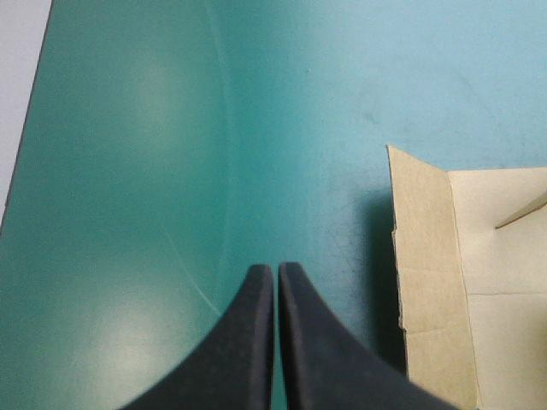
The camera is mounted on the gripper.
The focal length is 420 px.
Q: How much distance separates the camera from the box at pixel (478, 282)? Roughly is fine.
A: 33 cm
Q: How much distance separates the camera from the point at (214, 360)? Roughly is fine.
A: 7 cm
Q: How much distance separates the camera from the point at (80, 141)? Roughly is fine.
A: 40 cm
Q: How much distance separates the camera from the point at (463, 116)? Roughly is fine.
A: 37 cm
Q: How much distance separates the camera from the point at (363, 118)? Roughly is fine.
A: 38 cm
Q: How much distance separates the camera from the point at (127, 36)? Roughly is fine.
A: 42 cm
